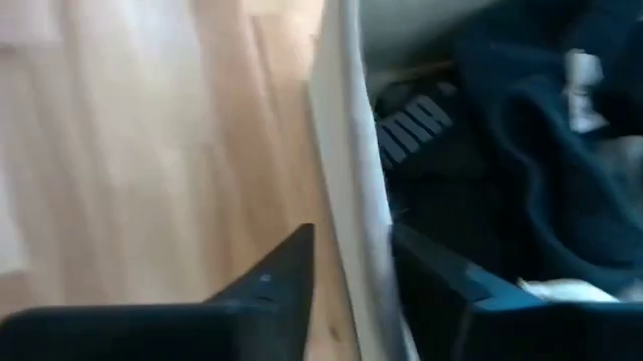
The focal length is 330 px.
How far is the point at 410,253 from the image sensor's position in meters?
0.085

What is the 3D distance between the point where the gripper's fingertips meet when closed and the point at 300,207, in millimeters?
155

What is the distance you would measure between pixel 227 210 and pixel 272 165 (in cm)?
4.8

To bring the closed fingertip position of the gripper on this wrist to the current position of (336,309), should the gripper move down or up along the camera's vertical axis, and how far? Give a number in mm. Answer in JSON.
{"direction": "down", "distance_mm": 85}

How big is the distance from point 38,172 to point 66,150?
21mm

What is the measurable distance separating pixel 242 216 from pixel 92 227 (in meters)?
0.097

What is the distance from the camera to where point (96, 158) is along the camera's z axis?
218 mm

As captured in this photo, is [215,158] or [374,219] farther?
[215,158]

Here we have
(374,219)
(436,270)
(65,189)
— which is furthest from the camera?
(65,189)

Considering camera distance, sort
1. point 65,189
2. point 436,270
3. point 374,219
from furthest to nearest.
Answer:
point 65,189 → point 374,219 → point 436,270

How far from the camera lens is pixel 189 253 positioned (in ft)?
0.758

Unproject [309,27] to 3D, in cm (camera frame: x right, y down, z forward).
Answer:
(-1.8, -13.2, 27.7)

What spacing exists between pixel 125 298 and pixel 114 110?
12.8 cm

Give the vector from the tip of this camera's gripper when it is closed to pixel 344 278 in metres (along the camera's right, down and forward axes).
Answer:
(0.000, 0.061, 0.156)

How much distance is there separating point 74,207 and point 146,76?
0.101 meters

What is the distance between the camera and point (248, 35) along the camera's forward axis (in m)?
0.260

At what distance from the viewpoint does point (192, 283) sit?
0.229 metres

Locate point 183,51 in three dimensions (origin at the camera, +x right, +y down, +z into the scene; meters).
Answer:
(-0.111, -0.097, 0.242)

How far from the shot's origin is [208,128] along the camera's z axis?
24.3cm

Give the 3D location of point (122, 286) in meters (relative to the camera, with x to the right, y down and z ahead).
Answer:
(-0.140, 0.070, 0.216)

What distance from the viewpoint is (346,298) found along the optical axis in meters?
0.264

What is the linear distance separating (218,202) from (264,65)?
0.115 metres

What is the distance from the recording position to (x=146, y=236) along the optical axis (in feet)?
0.732

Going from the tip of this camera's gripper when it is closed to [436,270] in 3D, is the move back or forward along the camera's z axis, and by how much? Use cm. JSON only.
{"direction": "back", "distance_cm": 3.7}

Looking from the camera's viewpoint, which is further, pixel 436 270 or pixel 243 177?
pixel 243 177

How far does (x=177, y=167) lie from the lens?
23.4 cm

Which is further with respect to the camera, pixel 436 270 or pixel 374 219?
pixel 374 219
